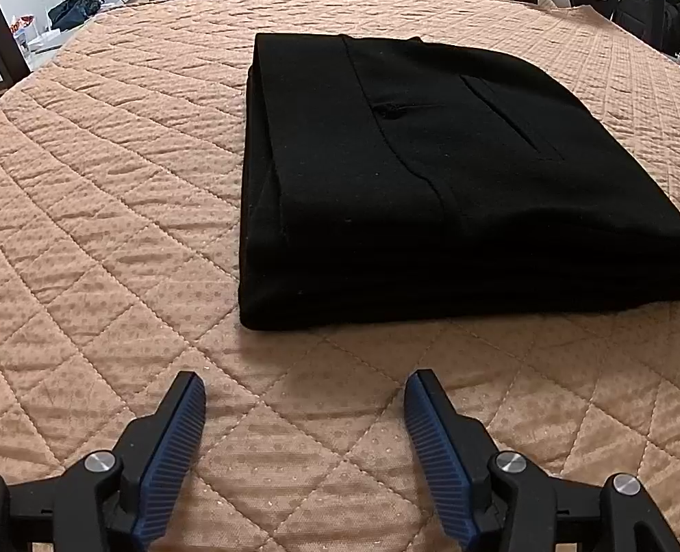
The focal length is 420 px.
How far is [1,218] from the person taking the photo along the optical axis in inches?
6.69

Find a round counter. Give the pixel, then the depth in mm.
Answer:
[48,278], 147 mm

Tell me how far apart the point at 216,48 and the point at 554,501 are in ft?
1.245

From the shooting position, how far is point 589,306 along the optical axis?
147 millimetres

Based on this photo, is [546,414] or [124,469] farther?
[546,414]

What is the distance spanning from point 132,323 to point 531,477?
0.132 metres

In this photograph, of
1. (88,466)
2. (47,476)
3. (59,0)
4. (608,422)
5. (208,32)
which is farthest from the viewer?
(59,0)

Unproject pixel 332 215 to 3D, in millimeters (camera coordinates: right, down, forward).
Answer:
(-2, -18, 123)

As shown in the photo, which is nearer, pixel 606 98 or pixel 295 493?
pixel 295 493

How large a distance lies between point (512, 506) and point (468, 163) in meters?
0.124

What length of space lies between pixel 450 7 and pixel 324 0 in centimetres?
16.8

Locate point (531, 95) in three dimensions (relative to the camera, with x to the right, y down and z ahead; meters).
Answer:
(0.118, -0.108, 0.219)

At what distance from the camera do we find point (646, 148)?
0.249 meters

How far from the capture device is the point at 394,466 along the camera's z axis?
0.361 ft

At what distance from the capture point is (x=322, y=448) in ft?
0.370

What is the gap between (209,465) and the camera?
107mm

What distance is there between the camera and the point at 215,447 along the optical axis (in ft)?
0.363

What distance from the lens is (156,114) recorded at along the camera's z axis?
0.776 ft
